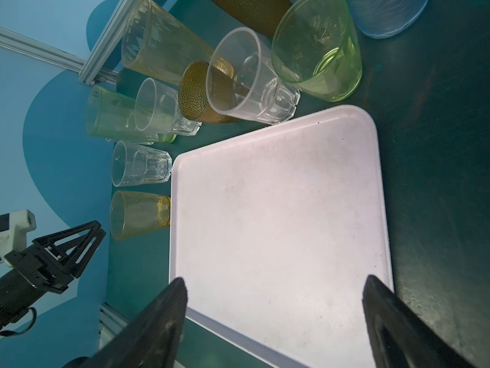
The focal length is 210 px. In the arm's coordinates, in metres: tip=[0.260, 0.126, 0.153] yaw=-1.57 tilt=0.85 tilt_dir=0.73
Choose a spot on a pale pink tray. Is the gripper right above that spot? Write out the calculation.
Pale pink tray: at (278, 207)
Spot straight below the gripper: (356, 245)
Gap right in the image ~ -0.096 m
Gap up in the image ~ 0.035 m
Image right, in the arm's axes = (cos(yaw), sin(yaw)) = (cos(-1.57), sin(-1.57)) = (0.001, -1.000)
Image up, in the arm's axes = (-sin(yaw), cos(yaw)) = (1.000, 0.001)
Move = gap right * image right + gap up * image up = -0.096 * (0.001, -1.000) + 0.035 * (1.000, 0.001) = (0.035, 0.096) m
Goal = tip + move = (0.260, 0.126) + (0.035, 0.096) = (0.295, 0.222) m
Distance to move = sqrt(0.035**2 + 0.096**2) = 0.102 m
Lined up (within 0.02 m)? 0.102 >= 0.02, so no
